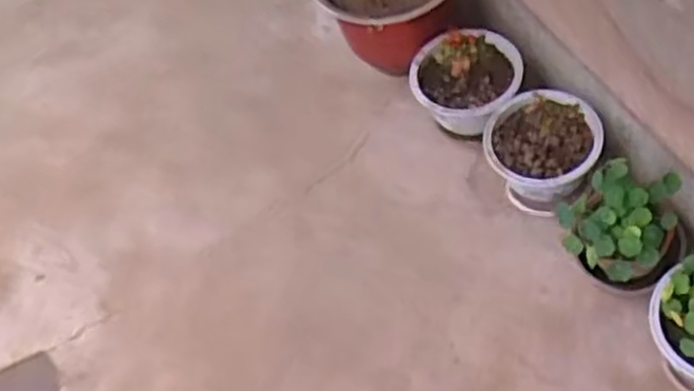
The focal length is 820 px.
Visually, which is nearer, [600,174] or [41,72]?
[600,174]

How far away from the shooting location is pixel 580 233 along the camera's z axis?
4.416 feet

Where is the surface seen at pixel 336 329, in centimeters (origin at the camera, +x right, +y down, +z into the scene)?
(-1.5, 24.6, 152.4)

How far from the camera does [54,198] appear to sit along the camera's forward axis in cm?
185.0

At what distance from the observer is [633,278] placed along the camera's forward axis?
4.438 ft

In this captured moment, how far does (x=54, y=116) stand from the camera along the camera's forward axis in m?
1.865

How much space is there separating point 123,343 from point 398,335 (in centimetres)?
49.9

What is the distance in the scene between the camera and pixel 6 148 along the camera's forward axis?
1850 millimetres

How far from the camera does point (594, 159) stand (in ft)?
4.798

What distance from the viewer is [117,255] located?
1657 mm

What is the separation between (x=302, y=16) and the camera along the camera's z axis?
1975mm

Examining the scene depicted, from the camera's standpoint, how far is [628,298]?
1385mm

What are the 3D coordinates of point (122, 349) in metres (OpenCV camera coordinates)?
(-0.393, 0.277, 1.557)

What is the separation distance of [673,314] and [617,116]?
411 millimetres

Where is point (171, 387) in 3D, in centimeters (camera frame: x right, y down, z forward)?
(-30.0, 33.7, 150.7)

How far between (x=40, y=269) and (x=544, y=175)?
101.0 centimetres

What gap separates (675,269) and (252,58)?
106.1 centimetres

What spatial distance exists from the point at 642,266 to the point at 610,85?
1.133ft

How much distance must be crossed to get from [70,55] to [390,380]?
1048 mm

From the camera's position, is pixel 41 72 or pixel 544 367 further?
pixel 41 72
